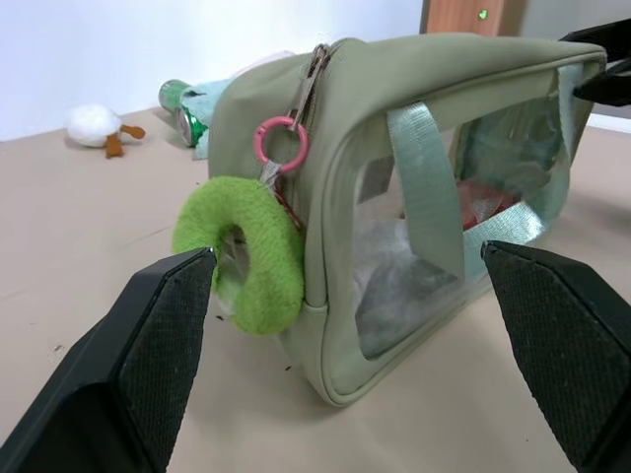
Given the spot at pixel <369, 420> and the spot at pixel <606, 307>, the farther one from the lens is the spot at pixel <369, 420>.
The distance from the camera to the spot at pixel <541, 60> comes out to 7.9 inches.
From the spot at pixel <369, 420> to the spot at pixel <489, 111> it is 6.2 inches.
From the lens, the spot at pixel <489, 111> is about 7.1 inches away.
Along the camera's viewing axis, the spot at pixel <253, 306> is 5.7 inches out.
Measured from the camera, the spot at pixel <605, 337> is 2.4 inches away.
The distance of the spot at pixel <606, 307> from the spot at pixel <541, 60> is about 7.2 inches.
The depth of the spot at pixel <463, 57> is 6.2 inches.
